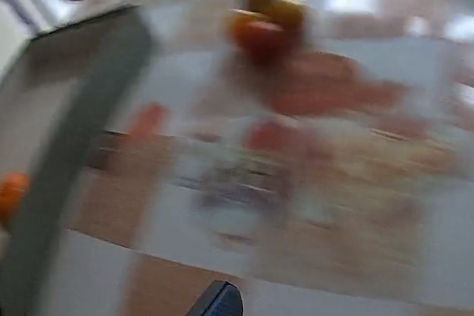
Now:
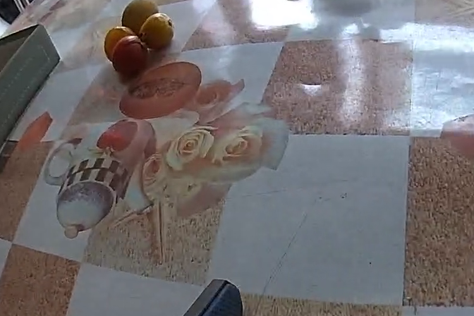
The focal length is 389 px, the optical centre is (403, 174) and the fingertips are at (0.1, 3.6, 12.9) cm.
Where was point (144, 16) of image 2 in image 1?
out of view
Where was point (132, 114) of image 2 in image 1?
[281, 110]
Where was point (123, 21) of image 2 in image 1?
[245, 4]
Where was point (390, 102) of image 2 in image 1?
out of view
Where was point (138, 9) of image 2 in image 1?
out of view
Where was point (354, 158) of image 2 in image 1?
out of view
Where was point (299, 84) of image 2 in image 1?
[470, 88]
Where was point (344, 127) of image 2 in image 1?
out of view
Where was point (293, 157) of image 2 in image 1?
out of view
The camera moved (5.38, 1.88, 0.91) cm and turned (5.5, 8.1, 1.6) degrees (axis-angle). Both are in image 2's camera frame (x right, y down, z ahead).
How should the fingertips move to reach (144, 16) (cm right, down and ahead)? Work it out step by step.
Match in image 1: out of view, so can't triangulate
Depth by eye ~ 19.4 cm
Right of the camera ~ -16.7 cm
Down from the camera ~ -10.2 cm
Offset = (right, down, depth) - fingertips = (-16.7, -10.2, 19.4) - (0.1, 3.6, 12.9) = (-16.8, -13.8, 6.5) cm
Between the fingers? no
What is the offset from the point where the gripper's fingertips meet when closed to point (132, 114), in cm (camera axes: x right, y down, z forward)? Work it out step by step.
Match in image 1: (281, 110)
Lens distortion: too large to triangulate
Depth by eye ~ 16.2 cm
Right of the camera ~ -13.9 cm
Down from the camera ~ -3.1 cm
Offset = (right, down, depth) - fingertips = (-13.9, -3.1, 16.2) - (0.1, 3.6, 12.9) = (-14.0, -6.7, 3.3) cm
Between the fingers? no
